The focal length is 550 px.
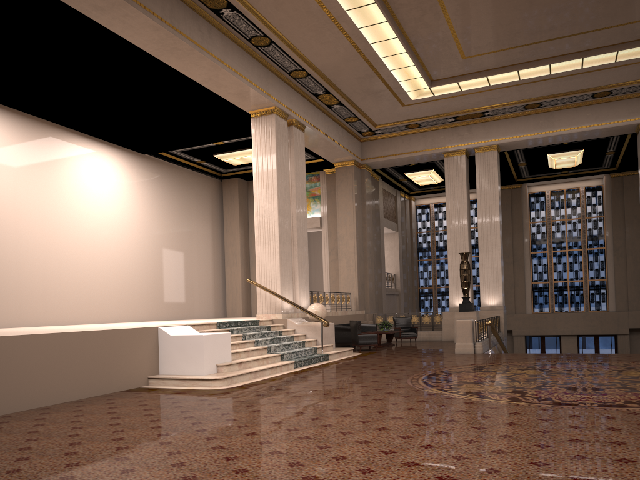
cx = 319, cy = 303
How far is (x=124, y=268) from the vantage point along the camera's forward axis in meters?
16.8

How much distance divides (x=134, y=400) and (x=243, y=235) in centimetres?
1434

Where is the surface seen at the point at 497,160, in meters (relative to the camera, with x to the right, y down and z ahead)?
(5.79, -4.65, 17.98)

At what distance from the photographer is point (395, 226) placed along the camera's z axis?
24.0 metres

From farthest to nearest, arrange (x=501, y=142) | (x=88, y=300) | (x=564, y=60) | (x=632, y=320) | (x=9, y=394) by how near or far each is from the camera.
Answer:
(x=632, y=320) → (x=501, y=142) → (x=88, y=300) → (x=564, y=60) → (x=9, y=394)

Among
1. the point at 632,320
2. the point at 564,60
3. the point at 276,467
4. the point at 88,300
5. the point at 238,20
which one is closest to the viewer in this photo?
the point at 276,467

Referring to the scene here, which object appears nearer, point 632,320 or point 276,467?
point 276,467

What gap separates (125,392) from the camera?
8446 millimetres

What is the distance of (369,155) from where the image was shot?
771 inches

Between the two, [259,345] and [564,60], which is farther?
[564,60]

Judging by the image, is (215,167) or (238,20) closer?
(238,20)

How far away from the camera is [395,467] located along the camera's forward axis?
400 centimetres

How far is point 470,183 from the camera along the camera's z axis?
23.5 meters

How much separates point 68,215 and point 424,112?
11.1m

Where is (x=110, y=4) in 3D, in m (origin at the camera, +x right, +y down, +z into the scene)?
(-3.48, -4.96, 9.15)

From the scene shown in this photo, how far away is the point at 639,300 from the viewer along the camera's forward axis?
22.2 meters

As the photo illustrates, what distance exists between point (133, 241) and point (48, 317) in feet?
12.8

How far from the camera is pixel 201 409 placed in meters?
6.69

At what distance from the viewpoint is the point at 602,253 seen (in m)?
23.3

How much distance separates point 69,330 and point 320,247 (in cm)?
2048

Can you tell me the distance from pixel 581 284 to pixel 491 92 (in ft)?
36.8

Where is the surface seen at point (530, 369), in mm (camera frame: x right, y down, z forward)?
(3698, 1169, 9682)

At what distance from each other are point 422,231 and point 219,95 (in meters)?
15.2
